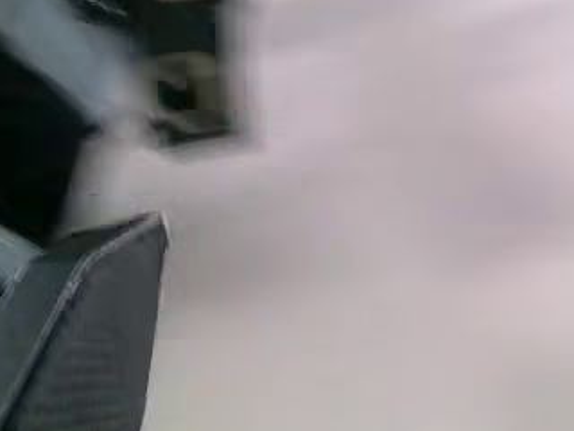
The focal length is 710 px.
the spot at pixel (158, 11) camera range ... 14.8 cm
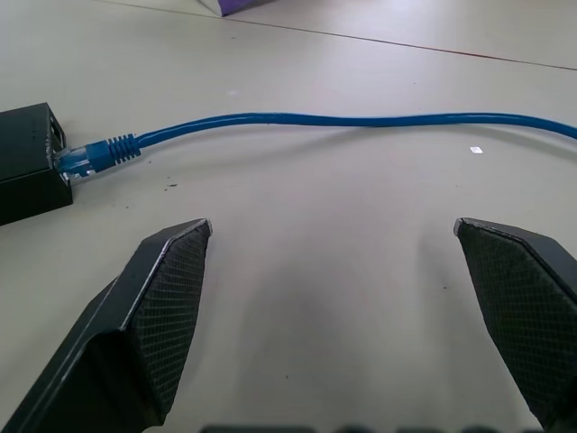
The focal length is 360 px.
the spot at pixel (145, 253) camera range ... 7.3 cm
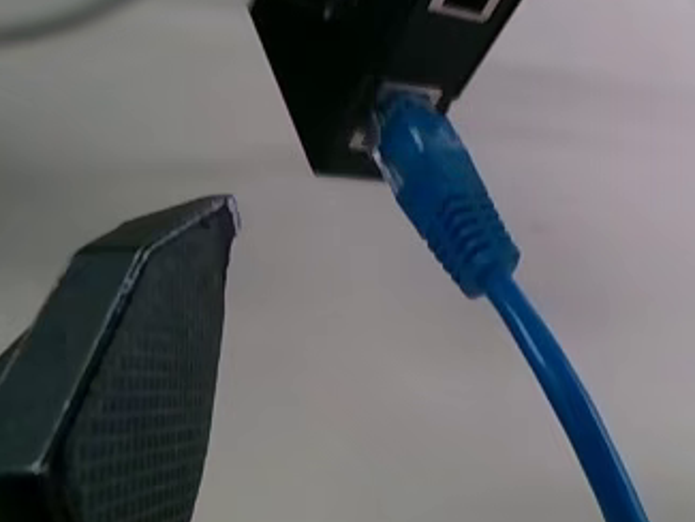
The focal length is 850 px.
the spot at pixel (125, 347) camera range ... 7.1 cm
